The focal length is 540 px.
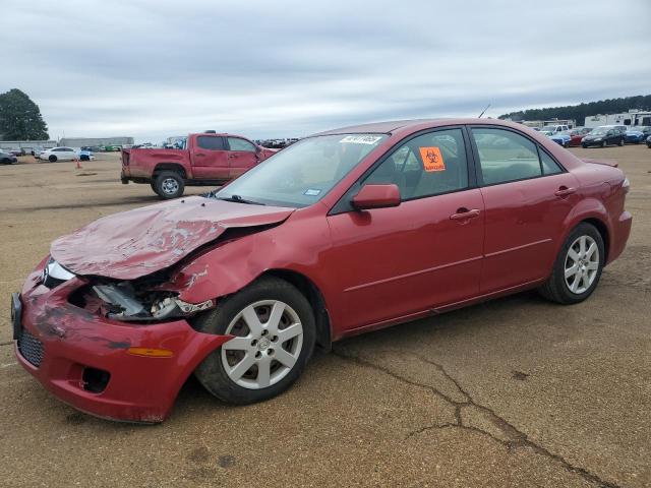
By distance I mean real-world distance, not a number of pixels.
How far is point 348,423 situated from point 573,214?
2693 mm

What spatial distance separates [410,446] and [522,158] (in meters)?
2.65

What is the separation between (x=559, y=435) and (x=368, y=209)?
1.62 meters

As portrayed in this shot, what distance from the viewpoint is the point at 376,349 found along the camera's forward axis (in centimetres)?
381

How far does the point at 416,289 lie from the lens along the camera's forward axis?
11.8 ft

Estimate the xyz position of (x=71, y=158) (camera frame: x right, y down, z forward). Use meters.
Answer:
(-25.88, -8.76, 55.19)

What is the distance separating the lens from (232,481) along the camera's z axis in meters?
2.40

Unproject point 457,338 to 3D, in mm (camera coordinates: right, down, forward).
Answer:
(964, 689, 3961)

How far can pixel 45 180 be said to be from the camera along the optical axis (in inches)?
965

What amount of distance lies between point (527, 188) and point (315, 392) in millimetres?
2282

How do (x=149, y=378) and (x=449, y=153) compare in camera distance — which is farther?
(x=449, y=153)

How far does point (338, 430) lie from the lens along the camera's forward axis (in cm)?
279

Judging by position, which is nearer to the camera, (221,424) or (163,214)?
(221,424)

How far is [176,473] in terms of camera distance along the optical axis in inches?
97.0

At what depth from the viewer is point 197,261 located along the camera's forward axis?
2867 mm

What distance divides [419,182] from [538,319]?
1.57 metres

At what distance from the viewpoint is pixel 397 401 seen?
10.0 ft

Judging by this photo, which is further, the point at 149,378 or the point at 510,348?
the point at 510,348

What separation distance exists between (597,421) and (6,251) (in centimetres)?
747

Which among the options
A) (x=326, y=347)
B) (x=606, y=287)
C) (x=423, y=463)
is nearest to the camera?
(x=423, y=463)

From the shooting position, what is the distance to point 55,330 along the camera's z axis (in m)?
2.79

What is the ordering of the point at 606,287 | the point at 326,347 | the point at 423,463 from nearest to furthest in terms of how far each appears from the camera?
the point at 423,463 → the point at 326,347 → the point at 606,287

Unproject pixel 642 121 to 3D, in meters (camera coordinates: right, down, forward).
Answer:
(34.85, -13.48, 59.53)
